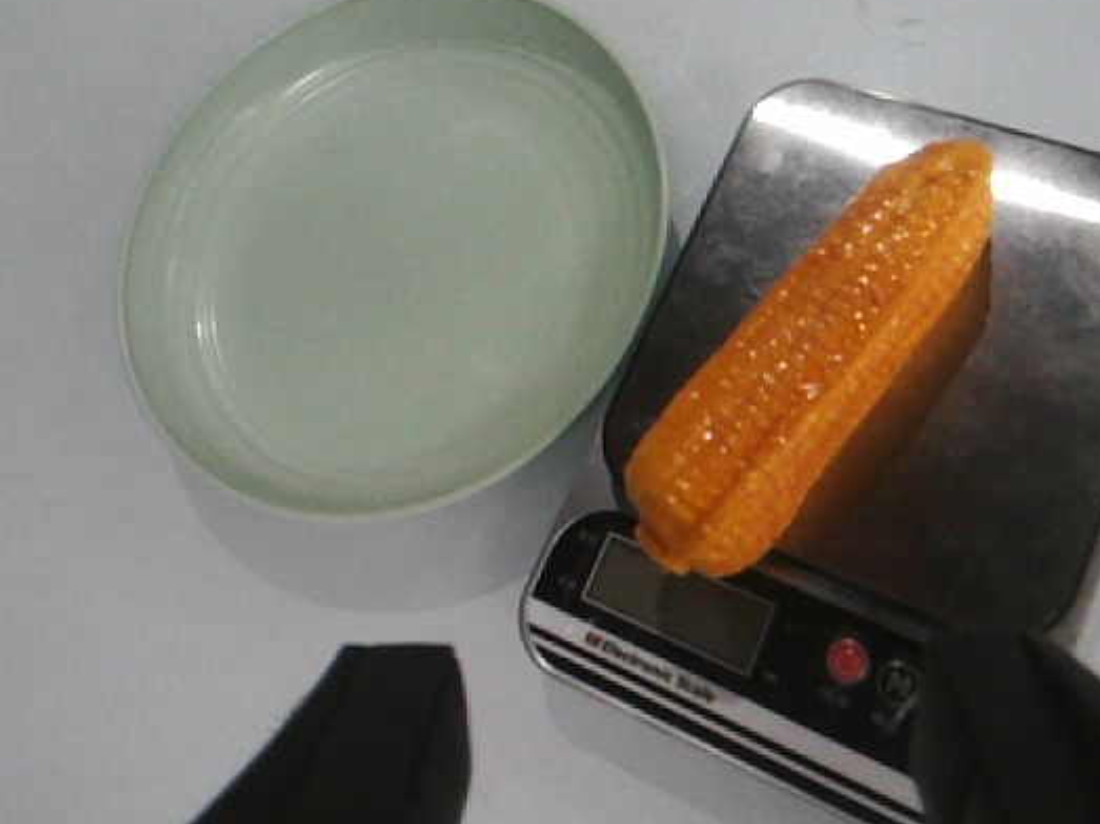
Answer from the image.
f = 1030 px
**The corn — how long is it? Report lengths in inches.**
Approximately 5.3 inches

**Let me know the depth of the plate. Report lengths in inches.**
Approximately 14.6 inches

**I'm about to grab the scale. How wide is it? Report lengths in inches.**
Approximately 5.4 inches

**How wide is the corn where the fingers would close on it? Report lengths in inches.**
Approximately 1.5 inches

